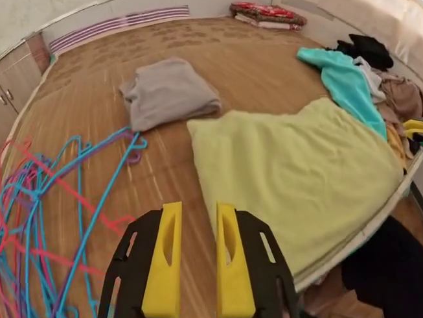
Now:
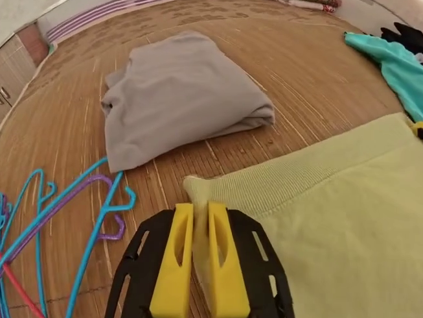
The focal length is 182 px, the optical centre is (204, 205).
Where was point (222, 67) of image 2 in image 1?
[194, 81]
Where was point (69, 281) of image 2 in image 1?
[101, 187]
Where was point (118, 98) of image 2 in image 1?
[135, 96]
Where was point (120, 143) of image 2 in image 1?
[138, 118]
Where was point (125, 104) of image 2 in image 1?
[140, 99]
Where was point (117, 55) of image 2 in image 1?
[122, 70]
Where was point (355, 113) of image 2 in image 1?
[280, 103]
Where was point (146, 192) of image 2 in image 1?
[151, 141]
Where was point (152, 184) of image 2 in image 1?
[155, 138]
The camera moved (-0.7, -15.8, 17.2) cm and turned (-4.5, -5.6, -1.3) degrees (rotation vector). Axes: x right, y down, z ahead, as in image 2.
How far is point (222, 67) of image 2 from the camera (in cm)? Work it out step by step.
Same point in image 1: (194, 81)
Lens distortion: too large to triangulate
Depth ≈ 24.2 cm
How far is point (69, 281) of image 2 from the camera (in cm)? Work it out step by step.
Same point in image 1: (101, 187)
Lens distortion: too large to triangulate
Depth ≈ 17.4 cm
